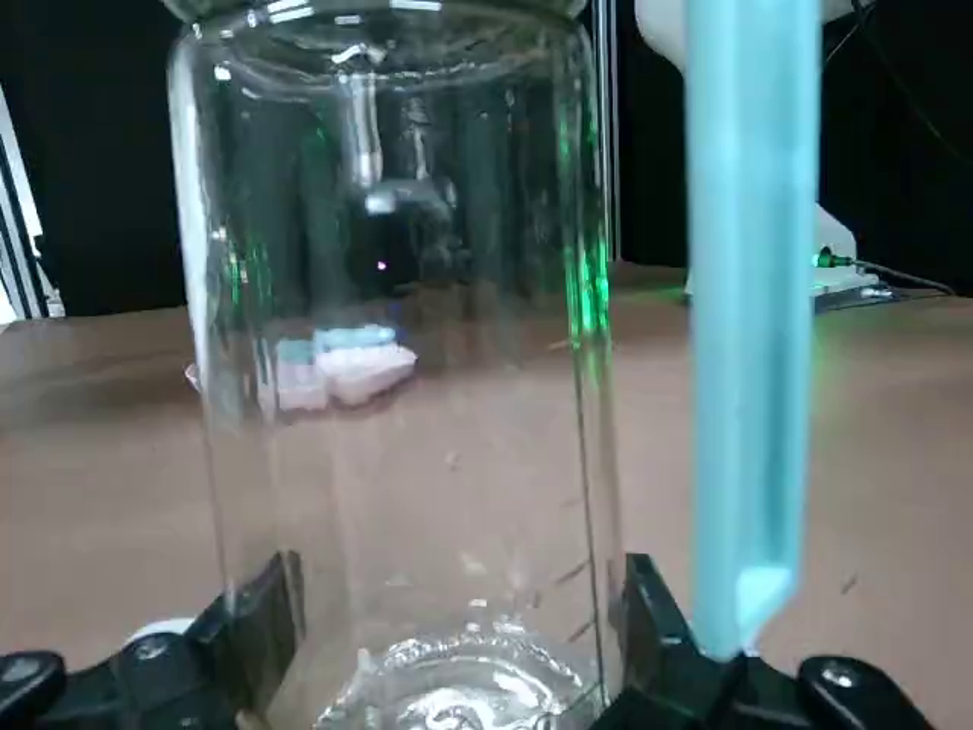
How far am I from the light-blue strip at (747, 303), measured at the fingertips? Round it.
10 centimeters
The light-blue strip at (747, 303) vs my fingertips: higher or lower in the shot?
higher
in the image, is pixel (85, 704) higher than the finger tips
no
